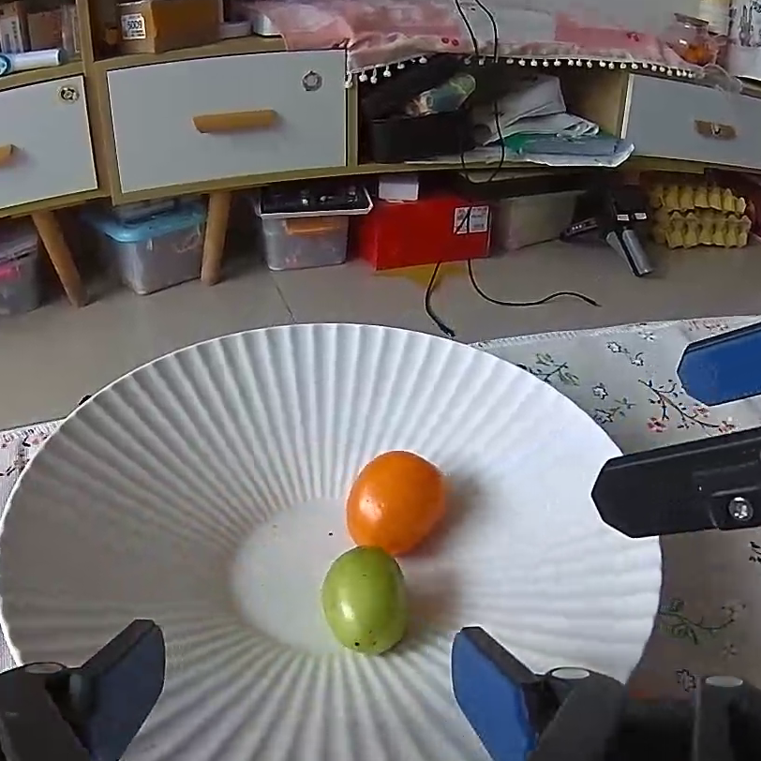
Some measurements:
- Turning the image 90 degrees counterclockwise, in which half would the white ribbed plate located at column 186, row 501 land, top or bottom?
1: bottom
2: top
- 1: bottom
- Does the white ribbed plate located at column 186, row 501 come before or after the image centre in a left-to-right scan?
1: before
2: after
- 1: before
